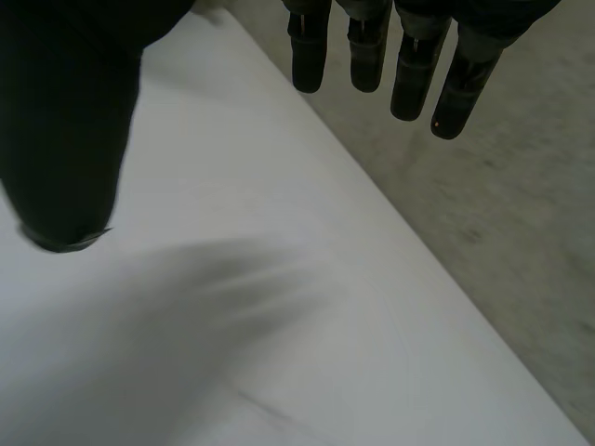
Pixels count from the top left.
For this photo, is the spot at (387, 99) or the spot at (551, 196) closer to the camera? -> The spot at (551, 196)
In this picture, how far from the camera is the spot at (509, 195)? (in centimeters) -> 57.8 cm
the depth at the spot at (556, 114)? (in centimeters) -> 53.8 cm
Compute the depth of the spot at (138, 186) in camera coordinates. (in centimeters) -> 26.9 cm
